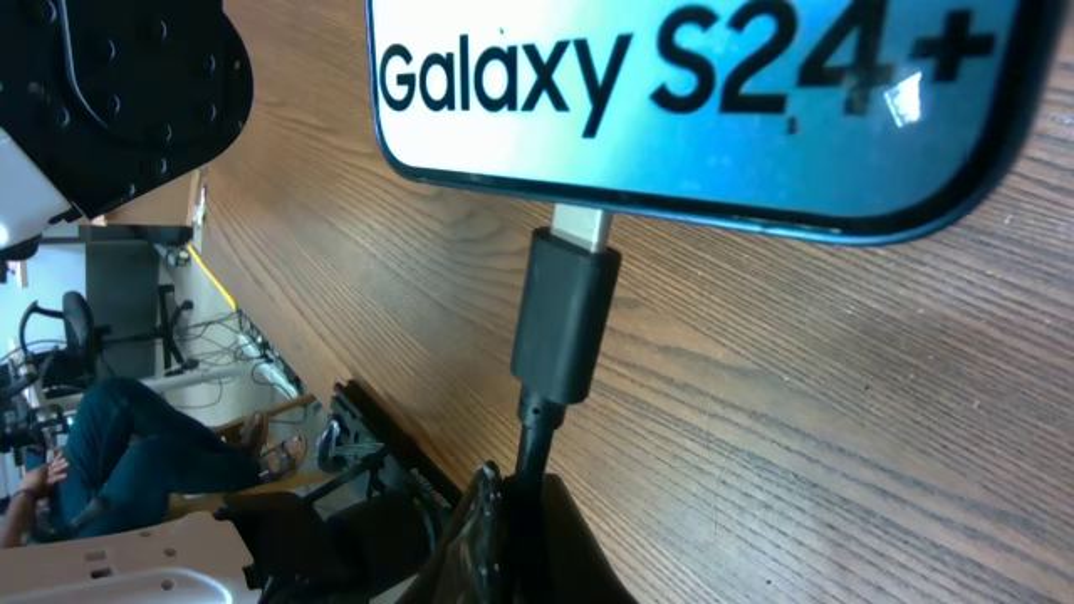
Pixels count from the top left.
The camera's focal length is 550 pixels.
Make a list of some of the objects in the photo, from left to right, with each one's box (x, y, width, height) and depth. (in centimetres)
1. black office chair: [18, 285, 180, 111]; 331.1 cm
2. white power strip: [237, 334, 62, 64]; 277.9 cm
3. smartphone: [368, 0, 698, 245]; 4.2 cm

